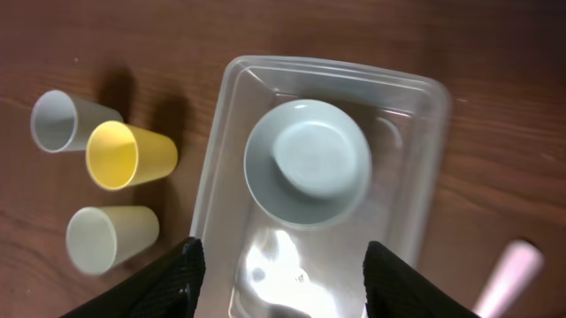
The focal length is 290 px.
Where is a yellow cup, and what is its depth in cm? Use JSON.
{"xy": [126, 163], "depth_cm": 34.9}
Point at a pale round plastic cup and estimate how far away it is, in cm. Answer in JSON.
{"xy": [110, 230], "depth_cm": 33.6}
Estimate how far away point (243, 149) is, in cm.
29.1
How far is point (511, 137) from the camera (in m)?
0.271
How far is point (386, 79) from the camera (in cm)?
21.7
